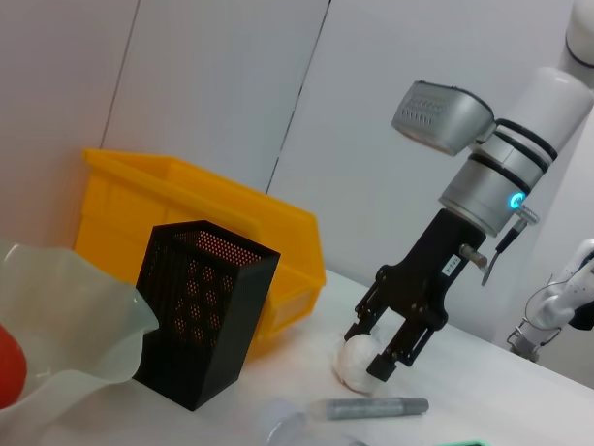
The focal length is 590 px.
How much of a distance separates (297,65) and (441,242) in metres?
0.458

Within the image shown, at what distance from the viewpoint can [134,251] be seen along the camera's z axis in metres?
0.523

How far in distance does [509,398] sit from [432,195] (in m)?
0.320

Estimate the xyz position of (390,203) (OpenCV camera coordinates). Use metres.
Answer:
(0.139, -0.030, 0.878)

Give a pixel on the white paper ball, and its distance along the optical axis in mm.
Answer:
(356,364), 506 mm

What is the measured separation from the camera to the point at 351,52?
2.872 ft

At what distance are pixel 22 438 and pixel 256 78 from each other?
0.557m

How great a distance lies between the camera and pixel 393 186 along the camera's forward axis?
2.871 ft

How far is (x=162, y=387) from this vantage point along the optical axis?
409 millimetres

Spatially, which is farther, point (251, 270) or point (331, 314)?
point (331, 314)

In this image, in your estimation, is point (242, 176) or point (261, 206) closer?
point (261, 206)

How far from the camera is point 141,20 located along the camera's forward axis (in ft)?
1.817

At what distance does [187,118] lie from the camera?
2.211 ft

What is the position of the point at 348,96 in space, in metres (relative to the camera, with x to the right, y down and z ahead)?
(0.076, -0.189, 0.884)

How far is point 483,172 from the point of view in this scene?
0.495 m

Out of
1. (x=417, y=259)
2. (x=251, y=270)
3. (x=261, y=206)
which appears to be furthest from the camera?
(x=261, y=206)

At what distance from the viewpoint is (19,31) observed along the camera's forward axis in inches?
17.43

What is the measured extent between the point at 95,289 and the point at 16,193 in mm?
127
